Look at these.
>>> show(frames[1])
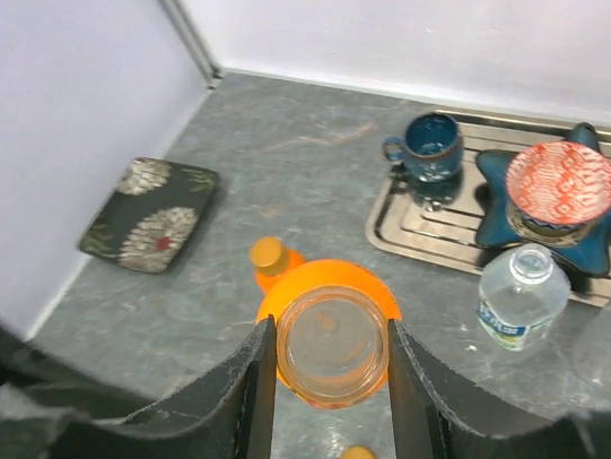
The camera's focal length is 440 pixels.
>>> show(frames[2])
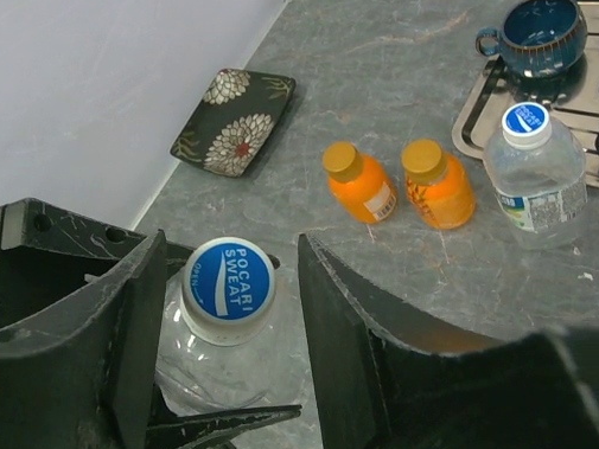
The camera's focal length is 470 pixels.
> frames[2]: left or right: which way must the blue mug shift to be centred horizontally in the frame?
Left
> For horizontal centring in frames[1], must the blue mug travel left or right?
Left
